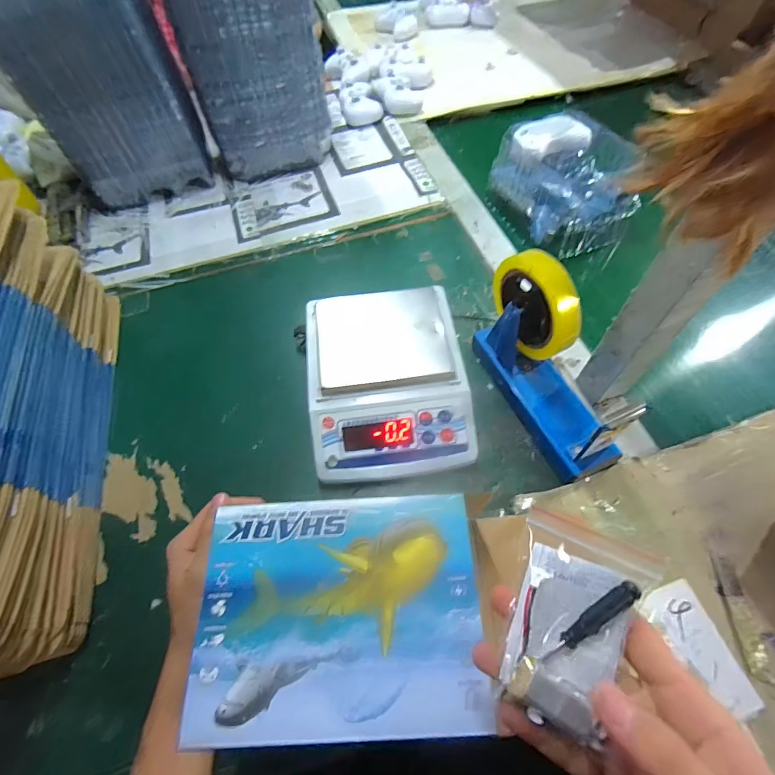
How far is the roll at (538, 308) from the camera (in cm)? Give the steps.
Endpoints: (513, 254), (565, 350)
True span ≈ 10.8 cm
Apparent span = sqrt((565 - 513)^2 + (350 - 254)^2) = 109 px
Focal length ≈ 410 px
Distance from the camera = focal length * true span / apparent span = 410 * 10.8 / 109 = 40.6 cm
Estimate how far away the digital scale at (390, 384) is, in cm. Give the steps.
Endpoints: (390, 291), (390, 480)
True span ≈ 21.7 cm
Apparent span = 480 - 291 = 189 px
Distance from the camera = focal length * true span / apparent span = 410 * 21.7 / 189 = 47.1 cm
